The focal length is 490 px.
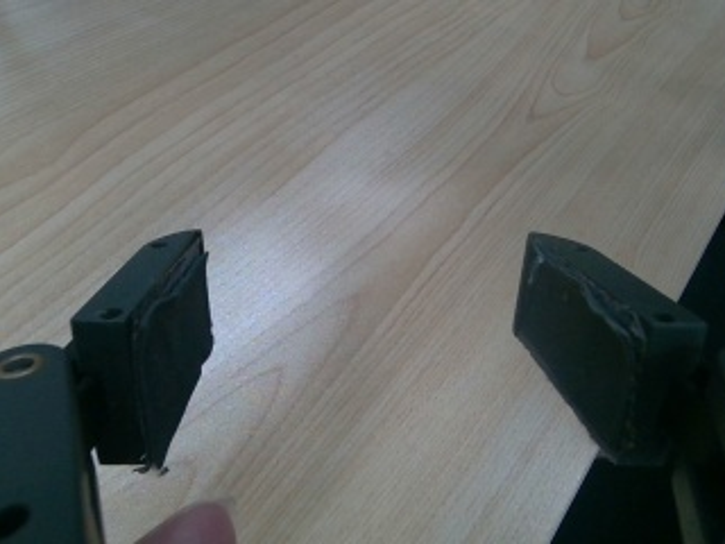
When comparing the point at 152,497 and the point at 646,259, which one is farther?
the point at 646,259

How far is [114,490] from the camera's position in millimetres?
140

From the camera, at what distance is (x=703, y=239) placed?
0.24m

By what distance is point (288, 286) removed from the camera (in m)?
0.18

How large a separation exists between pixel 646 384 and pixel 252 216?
15.0cm

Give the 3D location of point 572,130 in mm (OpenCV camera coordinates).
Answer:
(106, -72, 255)

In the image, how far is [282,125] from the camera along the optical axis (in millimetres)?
218

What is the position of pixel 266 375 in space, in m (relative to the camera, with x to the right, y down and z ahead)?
(-0.033, 0.035, 0.165)

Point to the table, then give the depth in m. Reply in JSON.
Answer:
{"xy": [329, 239], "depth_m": 0.195}

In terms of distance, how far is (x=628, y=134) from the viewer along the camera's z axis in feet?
0.86

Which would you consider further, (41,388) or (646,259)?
(646,259)

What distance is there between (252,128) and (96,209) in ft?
0.24

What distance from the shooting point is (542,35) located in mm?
290

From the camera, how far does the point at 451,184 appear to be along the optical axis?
221 mm

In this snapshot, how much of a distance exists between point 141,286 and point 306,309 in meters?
0.10

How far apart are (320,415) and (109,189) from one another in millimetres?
118

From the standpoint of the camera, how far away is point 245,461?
151mm

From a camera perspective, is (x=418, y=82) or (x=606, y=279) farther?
(x=418, y=82)
